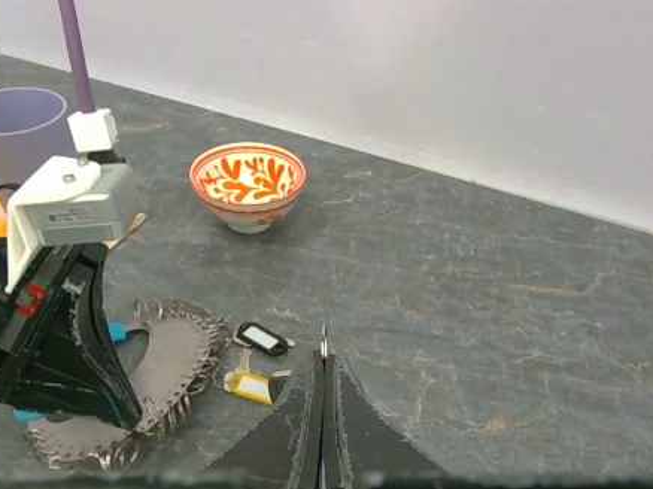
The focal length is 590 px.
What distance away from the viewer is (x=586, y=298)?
55.7 centimetres

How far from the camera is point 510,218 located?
2.148 ft

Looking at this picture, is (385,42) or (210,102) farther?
(210,102)

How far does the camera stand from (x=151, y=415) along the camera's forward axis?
0.422 metres

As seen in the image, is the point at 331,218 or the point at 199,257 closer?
the point at 199,257

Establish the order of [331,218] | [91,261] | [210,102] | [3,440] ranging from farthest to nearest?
[210,102] → [331,218] → [3,440] → [91,261]

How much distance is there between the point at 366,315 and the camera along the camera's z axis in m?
0.522

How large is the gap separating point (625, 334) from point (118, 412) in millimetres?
437

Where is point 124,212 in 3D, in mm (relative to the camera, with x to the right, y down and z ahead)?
(-95, -15, 278)

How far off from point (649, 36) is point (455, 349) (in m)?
0.370

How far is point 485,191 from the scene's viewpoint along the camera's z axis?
2.274ft

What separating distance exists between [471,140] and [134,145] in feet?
1.346

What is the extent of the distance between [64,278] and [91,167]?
6.0 centimetres

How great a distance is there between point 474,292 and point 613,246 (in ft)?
0.623

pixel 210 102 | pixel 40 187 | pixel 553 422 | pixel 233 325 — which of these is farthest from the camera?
pixel 210 102

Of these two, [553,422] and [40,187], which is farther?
[553,422]

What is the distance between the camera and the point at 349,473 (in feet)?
0.249

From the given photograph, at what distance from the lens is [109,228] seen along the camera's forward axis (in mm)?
270

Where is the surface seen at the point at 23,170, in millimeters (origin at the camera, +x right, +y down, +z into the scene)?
(-258, -62, 501)

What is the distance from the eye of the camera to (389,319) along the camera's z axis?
0.519m

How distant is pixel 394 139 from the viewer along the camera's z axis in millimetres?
754

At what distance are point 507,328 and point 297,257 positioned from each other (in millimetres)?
210

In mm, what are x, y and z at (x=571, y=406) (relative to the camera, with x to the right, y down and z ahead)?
(197, 130, 456)
